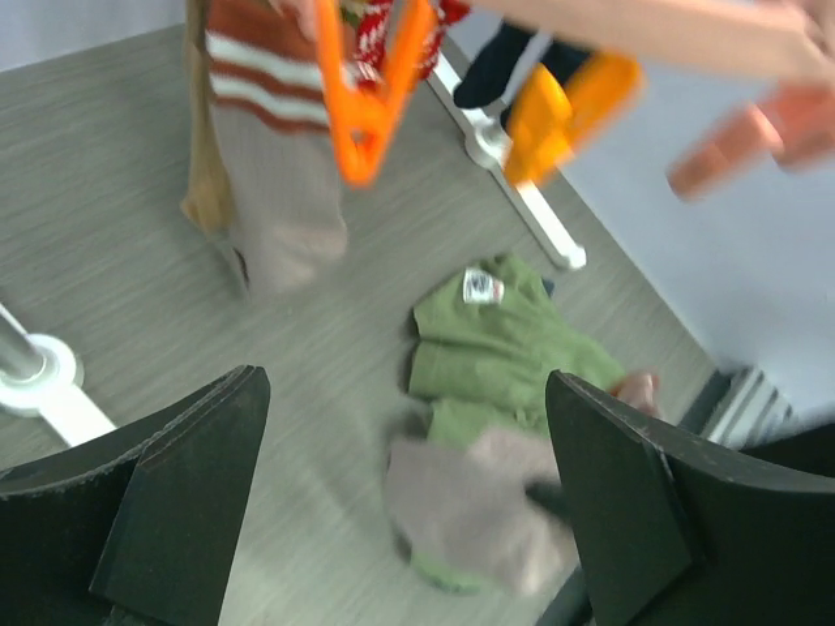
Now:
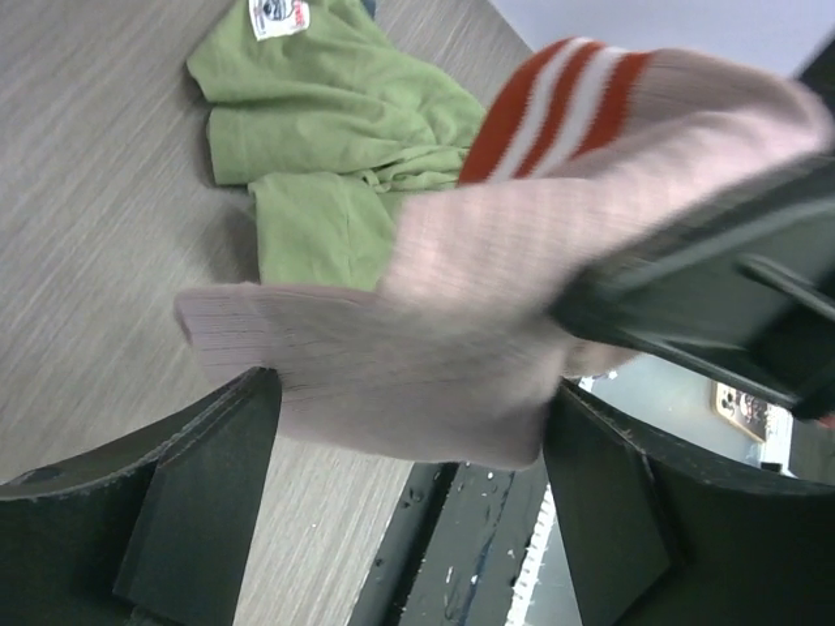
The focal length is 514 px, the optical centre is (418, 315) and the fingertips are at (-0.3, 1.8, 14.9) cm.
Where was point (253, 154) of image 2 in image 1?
[439, 379]
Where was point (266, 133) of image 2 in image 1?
[452, 367]
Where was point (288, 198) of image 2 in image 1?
[455, 419]
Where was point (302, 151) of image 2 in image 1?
[473, 385]
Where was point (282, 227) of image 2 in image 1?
[445, 440]
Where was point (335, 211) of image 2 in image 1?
[485, 436]
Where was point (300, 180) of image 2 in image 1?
[467, 407]
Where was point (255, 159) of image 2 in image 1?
[439, 383]
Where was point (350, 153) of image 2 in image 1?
[509, 392]
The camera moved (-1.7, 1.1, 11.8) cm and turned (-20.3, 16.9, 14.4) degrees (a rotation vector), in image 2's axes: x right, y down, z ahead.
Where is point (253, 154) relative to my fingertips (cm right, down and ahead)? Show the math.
Same point in image 1: (439, 379)
Lens distortion: small
Without the rotation = (439, 379) rotated by (20.3, -16.9, -14.4) degrees = (276, 207)
Parallax in y = 207 - 154 = 53 px
Pixels from centre = 207 - 315 = -108 px
Depth = (focal length × move down - pixels from centre × move ahead) / parallax = (514 × 1.1 - (-108) × 11.8) / 53 = (565.4 - (-1274.4)) / 53 = 1839.8 / 53 = 34.7 cm
Right of the camera = (x - centre x) × depth / focal length = (253 - 418) × 34.7 / 514 = -11.1 cm
Down from the camera = (y - centre y) × depth / focal length = (154 - 315) × 34.7 / 514 = -10.9 cm
From the fingertips = (right, down, depth) - fingertips = (-11.1, -10.9, 34.7) - (-0.3, 1.8, 14.9) = (-10.8, -12.7, 19.8) cm
Would the fingertips close on that exact spot? no
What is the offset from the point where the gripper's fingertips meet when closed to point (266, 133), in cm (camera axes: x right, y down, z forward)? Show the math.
Same point in image 1: (452, 367)
Lens distortion: small
Without the rotation = (452, 367) rotated by (20.3, -16.9, -14.4) degrees = (286, 191)
Parallax in y = 191 - 133 = 58 px
Pixels from centre = 191 - 315 = -124 px
Depth = (focal length × move down - pixels from centre × move ahead) / parallax = (514 × 1.1 - (-124) × 11.8) / 58 = (565.4 - (-1463.2)) / 58 = 2028.6 / 58 = 35.0 cm
Right of the camera = (x - centre x) × depth / focal length = (266 - 418) × 35.0 / 514 = -10.4 cm
Down from the camera = (y - centre y) × depth / focal length = (133 - 315) × 35.0 / 514 = -12.4 cm
From the fingertips = (right, down, depth) - fingertips = (-10.4, -12.4, 35.0) - (-0.3, 1.8, 14.9) = (-10.1, -14.2, 20.1) cm
Would the fingertips close on that exact spot? no
